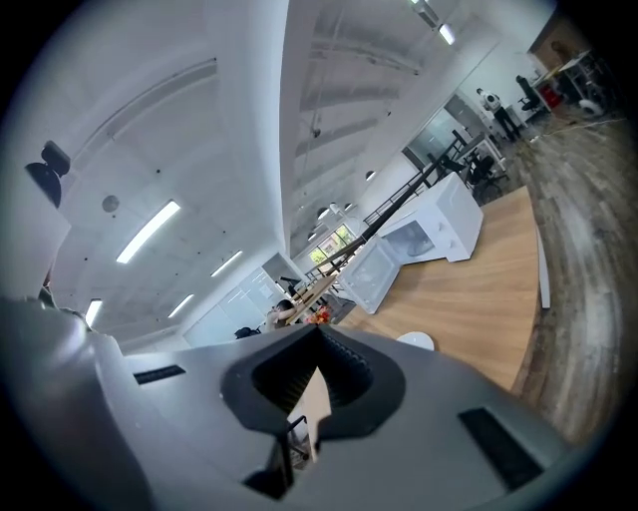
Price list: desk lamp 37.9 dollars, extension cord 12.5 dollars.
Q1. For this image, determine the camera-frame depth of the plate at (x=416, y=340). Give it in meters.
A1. 0.36 m

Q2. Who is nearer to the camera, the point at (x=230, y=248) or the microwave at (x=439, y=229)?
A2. The microwave at (x=439, y=229)

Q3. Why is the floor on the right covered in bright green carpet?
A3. The floor isn't green carpet; it has a greyish-brown wood look.

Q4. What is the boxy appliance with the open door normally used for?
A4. Heating food

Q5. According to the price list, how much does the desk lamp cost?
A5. 37.9 dollars

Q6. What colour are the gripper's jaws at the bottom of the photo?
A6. The gripper's jaws are black.

